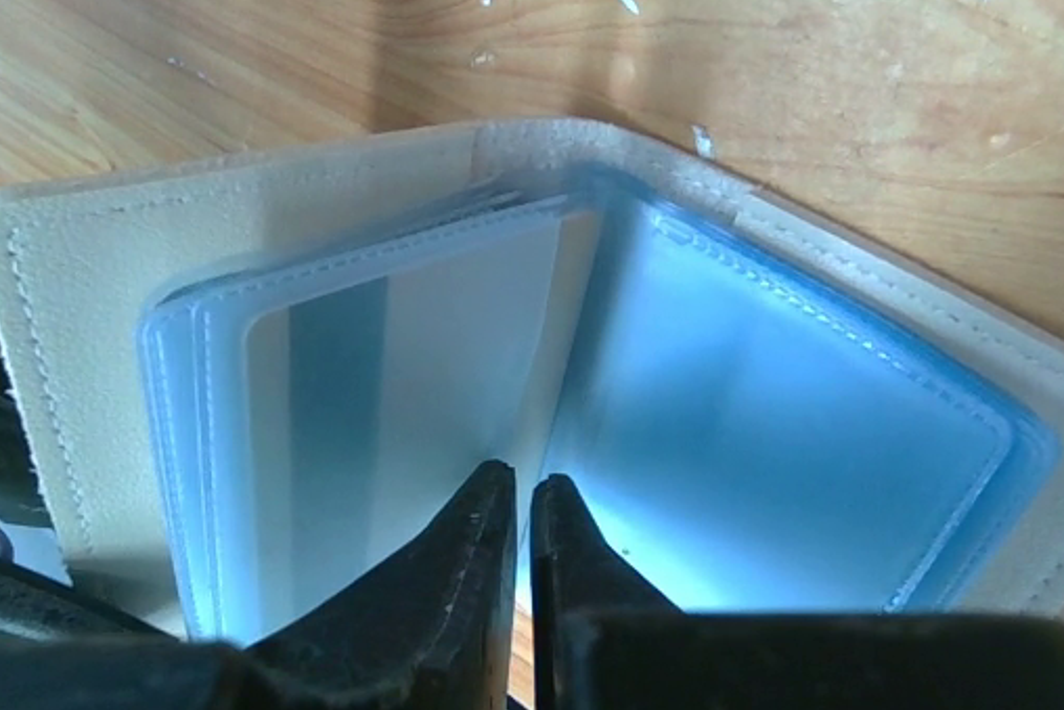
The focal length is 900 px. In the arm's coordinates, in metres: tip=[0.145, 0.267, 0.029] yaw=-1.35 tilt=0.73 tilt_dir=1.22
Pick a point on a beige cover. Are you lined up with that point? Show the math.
Beige cover: pixel (89, 243)
Spot straight below the gripper: (561, 453)
Error right in the picture ≈ -0.016 m
Error up in the picture ≈ 0.054 m
Picture right, in the arm's axes = (cos(yaw), sin(yaw)) = (cos(-1.35), sin(-1.35)) = (0.219, -0.976)
Picture up, in the arm's axes = (-sin(yaw), cos(yaw)) = (0.976, 0.219)
Move = error right × picture right + error up × picture up = -0.016 × (0.219, -0.976) + 0.054 × (0.976, 0.219) = (0.049, 0.027) m
Goal = tip + move = (0.145, 0.267) + (0.049, 0.027) = (0.194, 0.294) m
Distance to move = √(0.049² + 0.027²) = 0.056 m
Lined up (within 0.02 m)? 0.056 ≥ 0.02, so no
